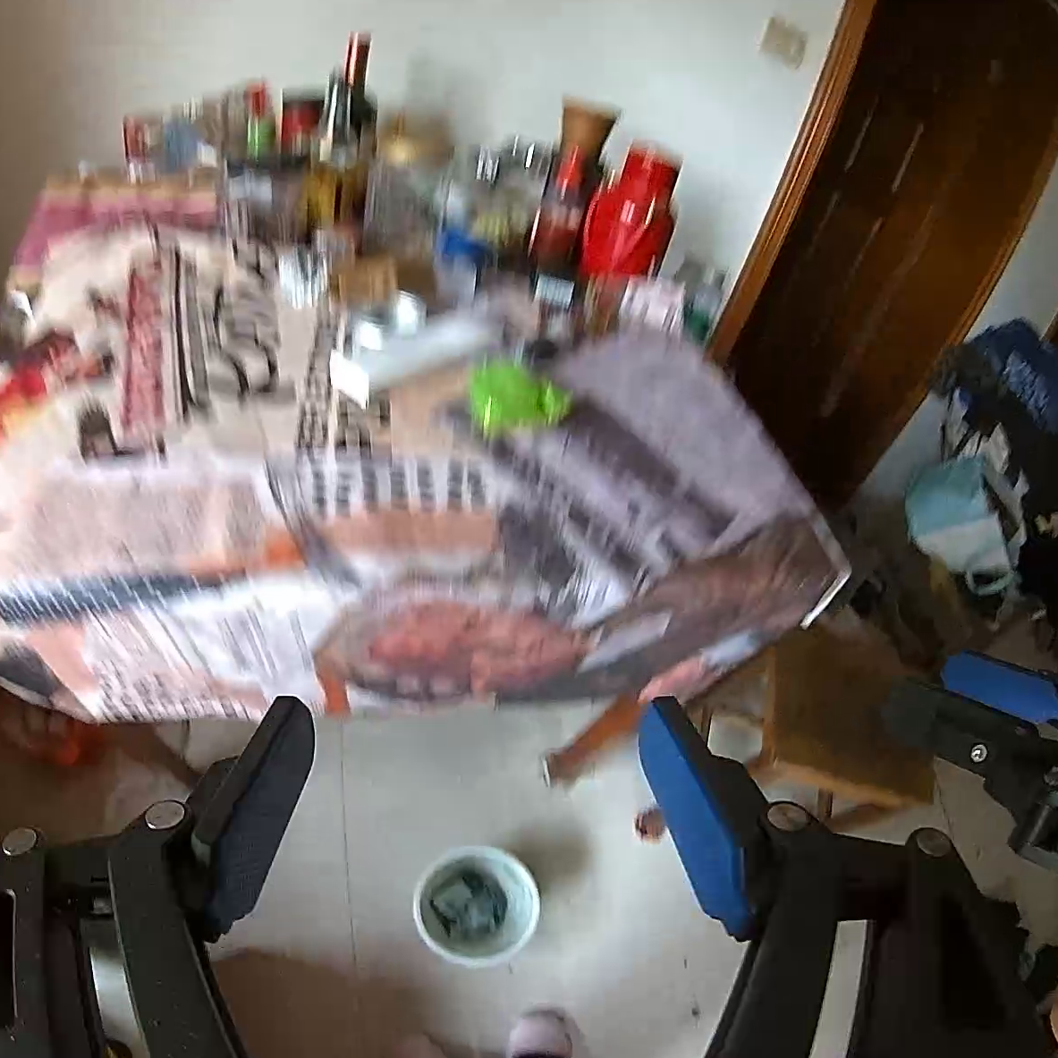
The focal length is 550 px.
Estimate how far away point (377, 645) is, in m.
0.35
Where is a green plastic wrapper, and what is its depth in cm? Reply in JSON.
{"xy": [508, 393], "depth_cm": 40.1}
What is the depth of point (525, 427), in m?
0.41
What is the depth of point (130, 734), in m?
0.61
